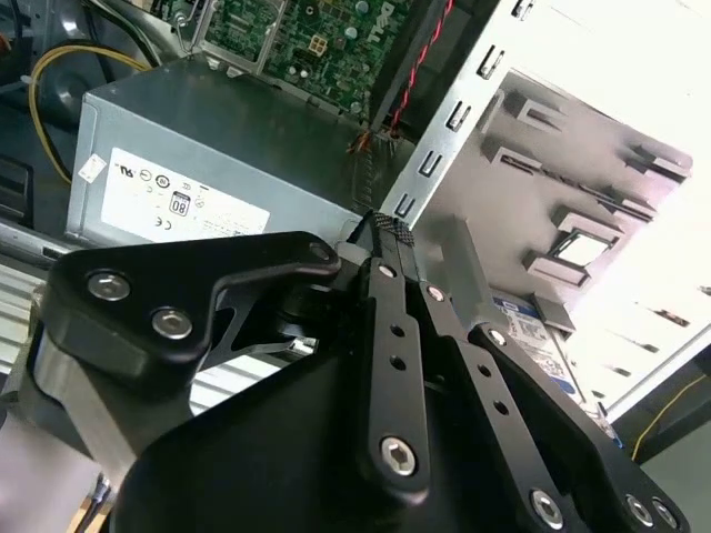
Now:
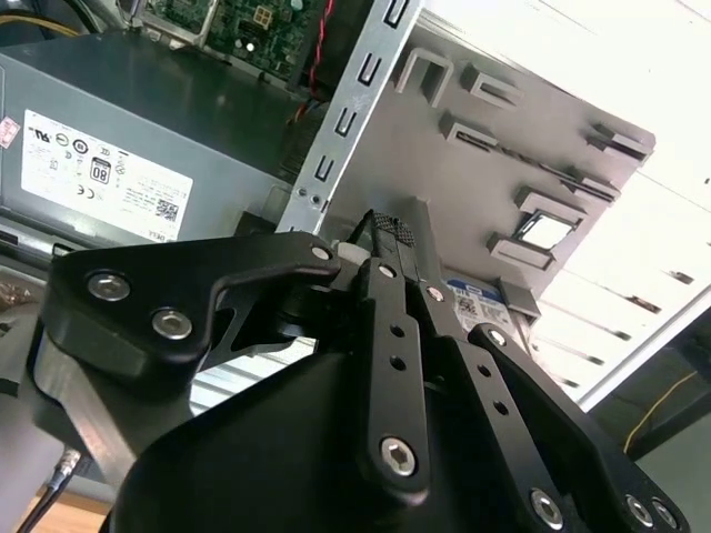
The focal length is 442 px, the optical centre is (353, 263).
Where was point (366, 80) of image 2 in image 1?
[453, 126]
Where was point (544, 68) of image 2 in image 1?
[587, 92]
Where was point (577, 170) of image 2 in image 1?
[614, 190]
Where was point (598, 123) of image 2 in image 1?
[638, 146]
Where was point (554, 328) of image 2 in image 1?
[585, 341]
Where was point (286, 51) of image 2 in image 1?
[337, 77]
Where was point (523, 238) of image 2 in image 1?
[559, 255]
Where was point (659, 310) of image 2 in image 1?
[687, 324]
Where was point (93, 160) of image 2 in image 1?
[174, 194]
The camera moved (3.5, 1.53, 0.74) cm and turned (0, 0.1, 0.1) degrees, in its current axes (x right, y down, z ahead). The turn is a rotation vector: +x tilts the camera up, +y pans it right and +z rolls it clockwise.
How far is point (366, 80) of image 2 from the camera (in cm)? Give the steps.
Same point in image 1: (453, 126)
Lens distortion: small
Without the rotation = (453, 126) rotated by (0, -0.1, -0.1) degrees = (452, 126)
Shift in x = 452 − 366 = 86 px
Pixels from centre = 452 − 353 = 99 px
Depth = (focal length × move right − pixels from centre × move ahead) / shift = (442 × 3.5 − 99 × 0.74) / 86 = (1547 − 73.26) / 86 = 1473.74 / 86 = 17.1 cm
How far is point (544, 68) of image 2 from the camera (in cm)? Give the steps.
Same point in image 1: (587, 92)
Lens distortion: small
Without the rotation = (587, 92) rotated by (0, -0.1, -0.1) degrees = (586, 92)
Shift in x = 586 − 544 = 42 px
Pixels from centre = 586 − 353 = 233 px
Depth = (focal length × move right − pixels from centre × move ahead) / shift = (442 × 3.5 − 233 × 0.74) / 42 = (1547 − 172.42) / 42 = 1374.58 / 42 = 32.7 cm
